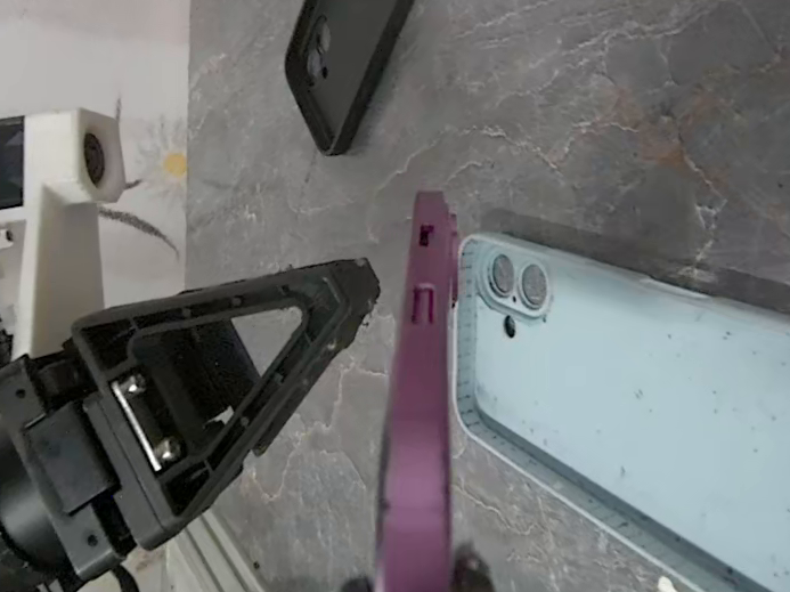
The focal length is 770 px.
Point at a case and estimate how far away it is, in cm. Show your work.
Position in the image: (676, 404)
Endpoints: (619, 539), (691, 291)
Span in the image = √((691 - 619)² + (539 - 291)²) = 258 px
Actual span ≈ 7.9 cm
Depth = focal length · actual span / span in the image = 770 · 7.9 / 258 = 23.6 cm
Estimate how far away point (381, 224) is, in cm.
37.1
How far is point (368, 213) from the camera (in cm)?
38.3
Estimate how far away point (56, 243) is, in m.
0.271
